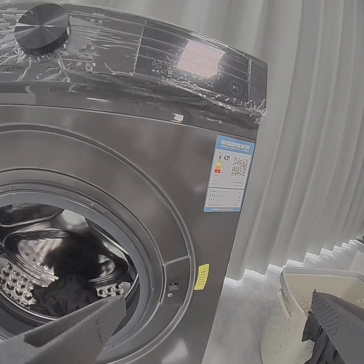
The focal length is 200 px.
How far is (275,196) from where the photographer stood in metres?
0.957

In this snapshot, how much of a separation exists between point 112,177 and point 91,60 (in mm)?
133

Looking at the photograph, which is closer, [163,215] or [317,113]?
[163,215]

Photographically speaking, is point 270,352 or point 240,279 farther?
point 240,279

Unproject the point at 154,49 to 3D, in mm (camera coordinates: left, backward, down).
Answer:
(35, -210, -150)

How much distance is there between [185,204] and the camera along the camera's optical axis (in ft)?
0.903

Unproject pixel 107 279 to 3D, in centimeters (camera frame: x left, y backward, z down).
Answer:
(24.6, -59.5, 30.4)

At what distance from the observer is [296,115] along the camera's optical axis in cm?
86.5

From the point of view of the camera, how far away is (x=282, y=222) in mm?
966

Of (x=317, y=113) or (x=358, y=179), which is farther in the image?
(x=358, y=179)

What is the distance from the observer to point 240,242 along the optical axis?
3.104ft

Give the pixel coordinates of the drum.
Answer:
(20, 261)

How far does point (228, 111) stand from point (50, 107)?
210 millimetres

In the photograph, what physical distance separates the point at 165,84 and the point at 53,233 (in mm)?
540

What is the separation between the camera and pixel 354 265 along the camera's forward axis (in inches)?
47.17

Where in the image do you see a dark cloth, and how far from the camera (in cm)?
[67, 293], 46.2 cm

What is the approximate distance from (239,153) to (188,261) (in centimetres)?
18.4

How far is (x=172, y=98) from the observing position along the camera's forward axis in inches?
9.01

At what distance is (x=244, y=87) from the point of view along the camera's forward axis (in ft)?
0.827
